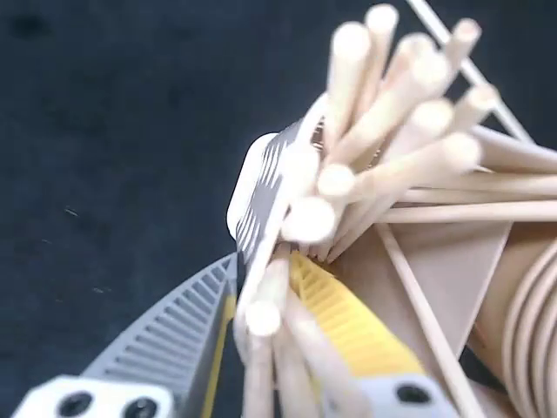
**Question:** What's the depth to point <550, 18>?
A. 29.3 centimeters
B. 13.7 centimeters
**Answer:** A. 29.3 centimeters

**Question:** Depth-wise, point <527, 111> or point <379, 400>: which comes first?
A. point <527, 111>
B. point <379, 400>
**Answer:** B. point <379, 400>

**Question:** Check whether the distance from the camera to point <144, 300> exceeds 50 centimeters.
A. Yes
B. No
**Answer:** B. No

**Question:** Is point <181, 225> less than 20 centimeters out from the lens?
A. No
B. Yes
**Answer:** A. No

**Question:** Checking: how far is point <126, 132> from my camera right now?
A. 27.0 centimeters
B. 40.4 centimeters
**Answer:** A. 27.0 centimeters

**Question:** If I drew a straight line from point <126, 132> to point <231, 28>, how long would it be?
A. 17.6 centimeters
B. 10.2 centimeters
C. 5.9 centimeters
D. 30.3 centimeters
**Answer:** B. 10.2 centimeters

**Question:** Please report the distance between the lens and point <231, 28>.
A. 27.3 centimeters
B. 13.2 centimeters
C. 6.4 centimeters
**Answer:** A. 27.3 centimeters

